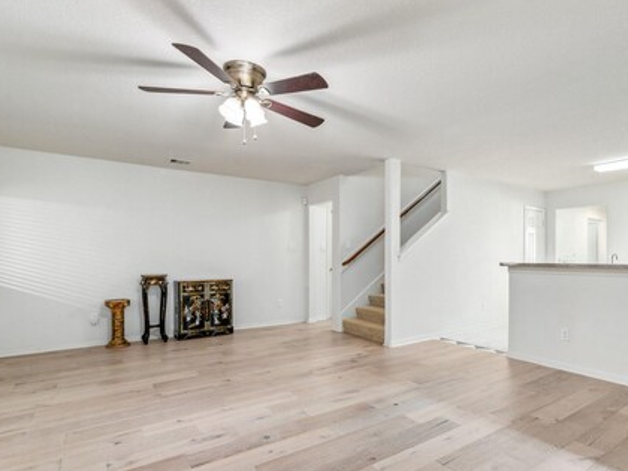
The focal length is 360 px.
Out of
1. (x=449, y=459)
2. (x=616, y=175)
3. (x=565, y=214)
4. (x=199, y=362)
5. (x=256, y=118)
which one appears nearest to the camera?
(x=449, y=459)

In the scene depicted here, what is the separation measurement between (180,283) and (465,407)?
4.09 metres

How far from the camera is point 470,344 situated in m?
4.44

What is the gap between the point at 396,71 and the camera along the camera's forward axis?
2.37 m

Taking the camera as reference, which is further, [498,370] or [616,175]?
[616,175]

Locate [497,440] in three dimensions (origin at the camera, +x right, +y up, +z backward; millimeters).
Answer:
(1163, -1301, -2064)

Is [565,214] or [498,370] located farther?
[565,214]

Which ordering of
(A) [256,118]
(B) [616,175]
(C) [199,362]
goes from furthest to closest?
(B) [616,175] → (C) [199,362] → (A) [256,118]

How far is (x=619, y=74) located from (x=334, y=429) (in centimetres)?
304

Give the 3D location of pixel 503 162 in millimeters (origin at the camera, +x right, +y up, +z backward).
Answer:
(2501, 952, -4494)

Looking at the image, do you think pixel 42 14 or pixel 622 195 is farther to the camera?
pixel 622 195

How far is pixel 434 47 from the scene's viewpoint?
81.6 inches

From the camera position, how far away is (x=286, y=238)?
632cm

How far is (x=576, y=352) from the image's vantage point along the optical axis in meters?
3.22

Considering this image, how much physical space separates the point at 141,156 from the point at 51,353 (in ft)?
8.52

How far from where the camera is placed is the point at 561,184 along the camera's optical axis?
577 cm

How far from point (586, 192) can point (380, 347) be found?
15.5 feet

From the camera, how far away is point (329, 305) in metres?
6.64

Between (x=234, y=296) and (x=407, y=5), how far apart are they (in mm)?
4890

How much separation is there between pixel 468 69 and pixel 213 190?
434 cm

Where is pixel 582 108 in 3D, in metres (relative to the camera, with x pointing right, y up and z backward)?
(2.21, 1.04, -2.74)

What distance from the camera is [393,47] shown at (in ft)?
6.92

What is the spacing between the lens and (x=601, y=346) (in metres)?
3.03
